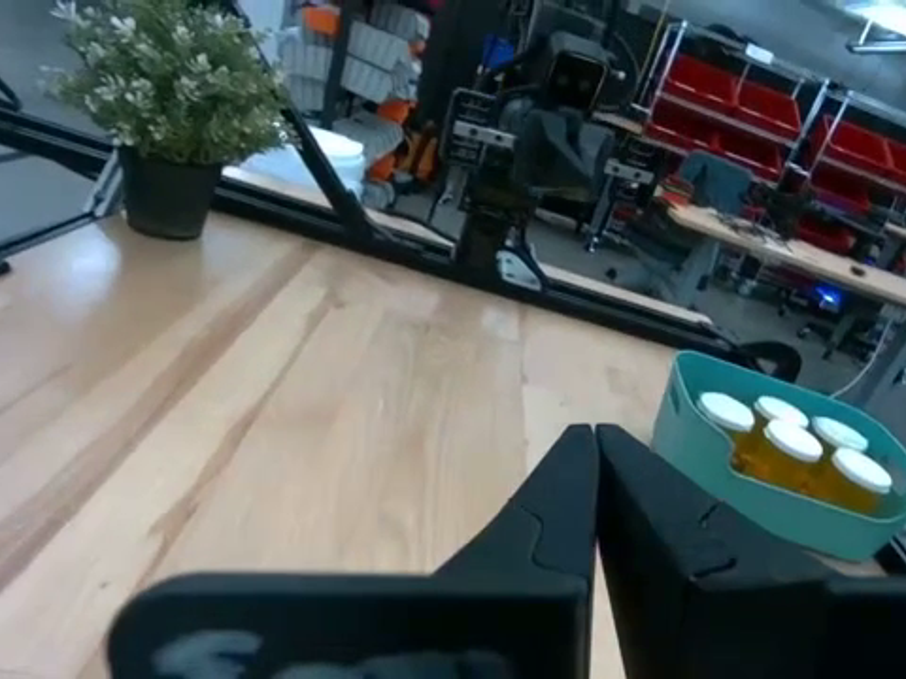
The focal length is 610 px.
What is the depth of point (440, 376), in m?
0.524
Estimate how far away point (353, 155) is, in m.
2.155
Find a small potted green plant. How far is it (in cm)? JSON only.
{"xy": [174, 85], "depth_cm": 48.7}
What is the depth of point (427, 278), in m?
0.717
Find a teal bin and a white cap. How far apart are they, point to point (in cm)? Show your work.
Teal bin: pixel (837, 530), depth ≈ 44.8 cm
White cap: pixel (723, 406), depth ≈ 48.9 cm
Difference across the image ≈ 11.3 cm
Depth difference = 48.9 − 44.8 = 4.1 cm
Total distance = √(difference across the image² + depth difference²) = √(11.3² + 4.1²) = 12.0 cm
